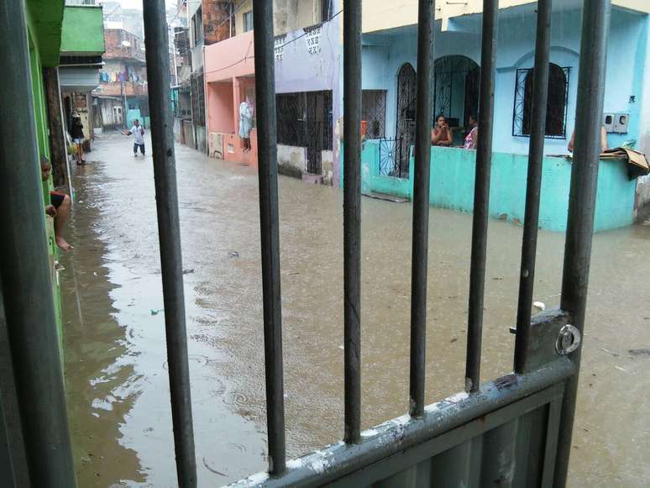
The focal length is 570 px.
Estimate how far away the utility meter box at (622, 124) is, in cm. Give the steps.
Edge pixels: (623, 113), (620, 134)
Physical span ≈ 27.9 cm
Span in pixels = √((623 − 620)² + (134 − 113)²) = 21 px
Distance = focal length × physical span ÷ span in pixels = 570 × 27.9 ÷ 21 = 757.3 cm
